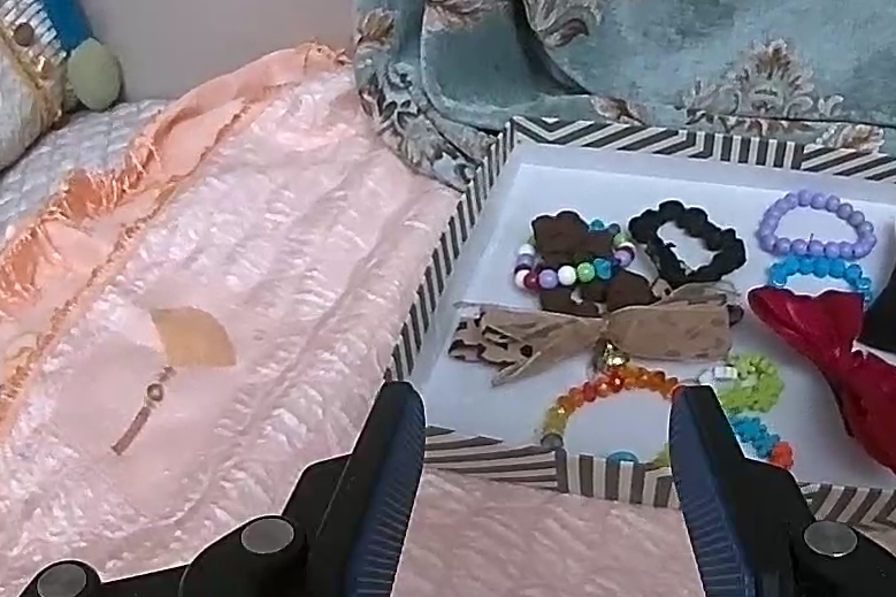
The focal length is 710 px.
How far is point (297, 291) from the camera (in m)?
0.392
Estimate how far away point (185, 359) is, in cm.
35.4
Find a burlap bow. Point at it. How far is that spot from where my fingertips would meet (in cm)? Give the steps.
Where the fingertips would meet: pixel (541, 423), depth ≈ 13.1 cm
Burlap bow: pixel (682, 328), depth ≈ 32.3 cm
Forward = object depth − fingertip depth = 32.3 − 13.1 = 19.2 cm
Right of the fingertips ≈ 6.5 cm
Down from the fingertips ≈ 0.7 cm
Straight-line distance = √(forward² + right² + down²) = √(19.2² + 6.5² + 0.7²) = 20.3 cm
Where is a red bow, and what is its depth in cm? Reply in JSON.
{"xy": [887, 406], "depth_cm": 28.3}
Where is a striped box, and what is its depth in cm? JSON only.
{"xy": [491, 458], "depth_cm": 27.8}
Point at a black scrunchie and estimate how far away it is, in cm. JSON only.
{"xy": [727, 250], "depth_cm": 37.9}
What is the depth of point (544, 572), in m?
0.255
